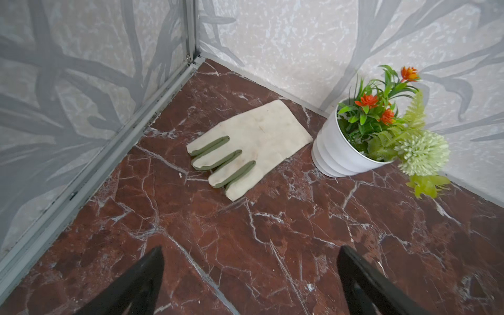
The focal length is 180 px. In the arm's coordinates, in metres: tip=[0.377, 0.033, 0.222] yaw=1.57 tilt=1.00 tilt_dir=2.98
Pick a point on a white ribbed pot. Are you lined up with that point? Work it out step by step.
White ribbed pot: at (336, 158)
Going straight down, the gripper lands at: (215, 262)
Error right in the picture ≈ 0.196 m
Error up in the picture ≈ 0.152 m
Picture right, in the arm's axes = (cos(yaw), sin(yaw)) = (cos(1.57), sin(1.57)) = (0.001, 1.000)
Picture up, in the arm's axes = (-sin(yaw), cos(yaw)) = (-1.000, 0.001)
Move = error right × picture right + error up × picture up = 0.196 × (0.001, 1.000) + 0.152 × (-1.000, 0.001) = (-0.152, 0.196) m
New position = tip + move = (0.377, 0.033) + (-0.152, 0.196) = (0.225, 0.229) m
Distance to move = √((-0.152)² + 0.196²) = 0.248 m
Lined up (within 0.02 m)? 0.248 ≥ 0.02, so no
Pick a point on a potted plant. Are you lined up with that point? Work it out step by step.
Potted plant: at (365, 137)
Going straight down, the gripper lands at: (215, 262)
Error right in the picture ≈ 0.226 m
Error up in the picture ≈ 0.173 m
Picture right, in the arm's axes = (cos(yaw), sin(yaw)) = (cos(1.57), sin(1.57)) = (0.001, 1.000)
Picture up, in the arm's axes = (-sin(yaw), cos(yaw)) = (-1.000, 0.001)
Move = error right × picture right + error up × picture up = 0.226 × (0.001, 1.000) + 0.173 × (-1.000, 0.001) = (-0.173, 0.226) m
New position = tip + move = (0.377, 0.033) + (-0.173, 0.226) = (0.204, 0.259) m
Distance to move = √((-0.173)² + 0.226²) = 0.285 m
Lined up (within 0.02 m)? 0.285 ≥ 0.02, so no
